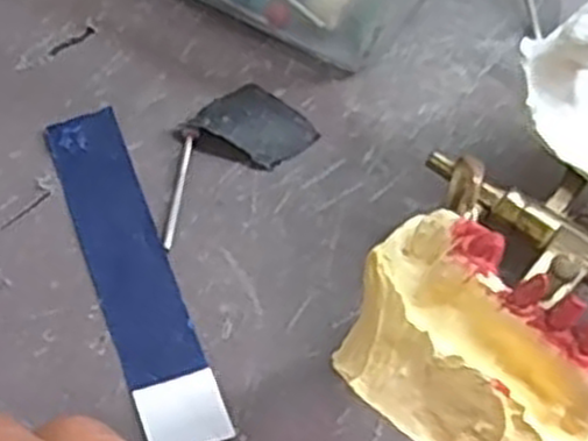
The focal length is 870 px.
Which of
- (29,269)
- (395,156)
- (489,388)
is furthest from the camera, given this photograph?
(395,156)

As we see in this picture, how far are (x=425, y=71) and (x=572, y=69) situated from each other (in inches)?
2.33

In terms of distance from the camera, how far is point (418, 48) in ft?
0.914

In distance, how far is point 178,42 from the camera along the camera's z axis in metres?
0.271

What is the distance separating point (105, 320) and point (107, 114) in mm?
64

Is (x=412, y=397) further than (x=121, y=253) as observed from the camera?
No

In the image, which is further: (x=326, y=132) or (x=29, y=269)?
(x=326, y=132)

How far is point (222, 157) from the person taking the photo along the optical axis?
9.84 inches

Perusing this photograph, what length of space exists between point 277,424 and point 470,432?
7.8cm

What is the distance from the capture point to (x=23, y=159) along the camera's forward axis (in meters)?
0.242

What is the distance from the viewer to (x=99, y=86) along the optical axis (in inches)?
10.12

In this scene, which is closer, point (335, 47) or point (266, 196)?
point (266, 196)

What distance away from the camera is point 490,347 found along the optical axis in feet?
0.501

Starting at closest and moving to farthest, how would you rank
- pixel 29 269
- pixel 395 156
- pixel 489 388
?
pixel 489 388 → pixel 29 269 → pixel 395 156

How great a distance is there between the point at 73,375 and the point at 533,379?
11.3 centimetres

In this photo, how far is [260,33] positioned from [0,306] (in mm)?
118

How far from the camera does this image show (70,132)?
247mm

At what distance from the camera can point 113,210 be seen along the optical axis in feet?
0.775

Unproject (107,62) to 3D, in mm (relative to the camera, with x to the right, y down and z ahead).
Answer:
(-57, -48, 263)

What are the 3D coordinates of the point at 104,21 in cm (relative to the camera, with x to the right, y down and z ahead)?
(-5.9, -6.2, 27.1)

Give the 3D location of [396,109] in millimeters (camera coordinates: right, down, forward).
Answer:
(29, -32, 267)

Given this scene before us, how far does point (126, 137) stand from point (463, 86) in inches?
4.01

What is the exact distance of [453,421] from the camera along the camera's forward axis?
0.146m
